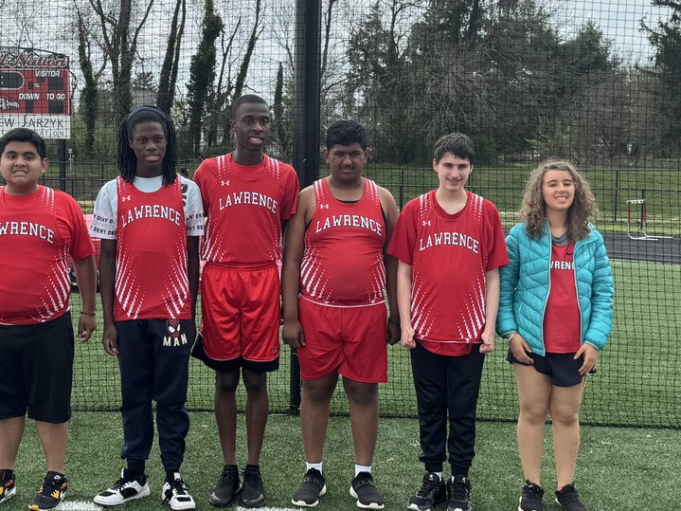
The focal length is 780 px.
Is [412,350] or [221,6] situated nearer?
[412,350]

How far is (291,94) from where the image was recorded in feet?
15.1

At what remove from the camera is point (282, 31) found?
15.6 ft

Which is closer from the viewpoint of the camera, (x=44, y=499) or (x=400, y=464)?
(x=44, y=499)

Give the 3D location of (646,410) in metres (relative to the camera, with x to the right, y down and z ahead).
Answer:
(1.94, 0.99, 5.17)

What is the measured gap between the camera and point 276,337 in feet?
11.0

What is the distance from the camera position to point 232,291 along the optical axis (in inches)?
131

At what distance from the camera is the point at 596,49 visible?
212 inches

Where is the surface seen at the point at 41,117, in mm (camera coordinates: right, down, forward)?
(-2391, -1105, 6049)

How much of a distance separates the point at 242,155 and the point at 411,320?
1.03 m

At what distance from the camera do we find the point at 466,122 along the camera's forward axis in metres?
5.27

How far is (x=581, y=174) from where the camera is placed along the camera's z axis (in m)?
3.58

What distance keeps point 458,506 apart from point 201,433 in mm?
1633

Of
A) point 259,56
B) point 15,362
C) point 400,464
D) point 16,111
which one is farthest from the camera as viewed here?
point 16,111

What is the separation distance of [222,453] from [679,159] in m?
4.16

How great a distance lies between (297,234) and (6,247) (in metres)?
1.24

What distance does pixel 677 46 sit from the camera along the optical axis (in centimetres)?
582

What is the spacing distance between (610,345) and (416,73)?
3417mm

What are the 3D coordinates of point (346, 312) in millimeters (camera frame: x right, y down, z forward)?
(21, 246, 3389)

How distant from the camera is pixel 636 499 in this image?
12.1 ft

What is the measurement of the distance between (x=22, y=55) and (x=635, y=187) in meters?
6.27

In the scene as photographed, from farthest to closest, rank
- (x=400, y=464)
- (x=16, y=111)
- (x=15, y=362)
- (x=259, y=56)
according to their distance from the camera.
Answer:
(x=16, y=111)
(x=259, y=56)
(x=400, y=464)
(x=15, y=362)
